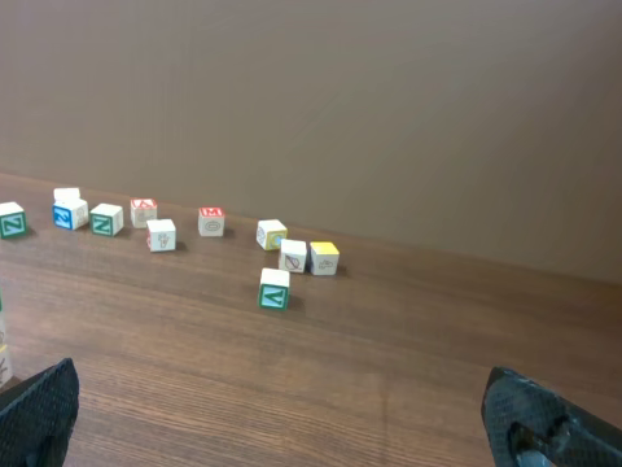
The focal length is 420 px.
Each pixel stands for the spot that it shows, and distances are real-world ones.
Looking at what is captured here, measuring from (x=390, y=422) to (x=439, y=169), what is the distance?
0.374m

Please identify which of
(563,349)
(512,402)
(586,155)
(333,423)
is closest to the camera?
(512,402)

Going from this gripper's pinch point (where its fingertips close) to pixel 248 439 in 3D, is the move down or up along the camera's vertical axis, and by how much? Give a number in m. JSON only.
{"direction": "down", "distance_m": 0.112}

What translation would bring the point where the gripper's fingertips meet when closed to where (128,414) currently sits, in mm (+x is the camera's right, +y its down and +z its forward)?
(-124, 96, 199)

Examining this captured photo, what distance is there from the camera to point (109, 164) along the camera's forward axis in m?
0.628

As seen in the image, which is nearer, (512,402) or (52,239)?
(512,402)

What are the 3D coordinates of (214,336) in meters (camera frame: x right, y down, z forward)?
(-0.090, 0.096, 0.385)

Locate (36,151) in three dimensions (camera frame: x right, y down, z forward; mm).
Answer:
(-431, -129, 627)

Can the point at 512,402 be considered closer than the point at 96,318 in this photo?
Yes

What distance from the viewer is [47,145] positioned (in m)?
0.622

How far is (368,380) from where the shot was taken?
0.372 meters

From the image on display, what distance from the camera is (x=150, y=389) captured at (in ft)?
1.036

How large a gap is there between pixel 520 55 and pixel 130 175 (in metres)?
0.562

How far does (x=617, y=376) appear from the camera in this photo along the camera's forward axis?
441 millimetres

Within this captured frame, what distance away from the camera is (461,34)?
0.524m

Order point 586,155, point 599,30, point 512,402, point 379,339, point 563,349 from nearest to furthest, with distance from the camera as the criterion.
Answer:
point 512,402
point 379,339
point 563,349
point 599,30
point 586,155

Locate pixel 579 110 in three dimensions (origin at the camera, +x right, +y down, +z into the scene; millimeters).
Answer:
(340, -156, 554)

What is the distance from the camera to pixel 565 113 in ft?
1.827

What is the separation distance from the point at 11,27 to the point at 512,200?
0.742 meters

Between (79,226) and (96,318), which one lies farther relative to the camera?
(79,226)

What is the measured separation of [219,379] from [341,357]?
0.377ft

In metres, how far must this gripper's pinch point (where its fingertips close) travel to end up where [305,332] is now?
0.327

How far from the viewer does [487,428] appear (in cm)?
9.7

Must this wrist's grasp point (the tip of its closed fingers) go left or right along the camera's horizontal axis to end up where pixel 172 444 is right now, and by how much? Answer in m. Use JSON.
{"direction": "left", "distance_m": 0.087}

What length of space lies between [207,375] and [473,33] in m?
0.493

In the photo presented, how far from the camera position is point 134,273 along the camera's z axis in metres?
0.453

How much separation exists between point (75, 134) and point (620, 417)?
0.738 meters
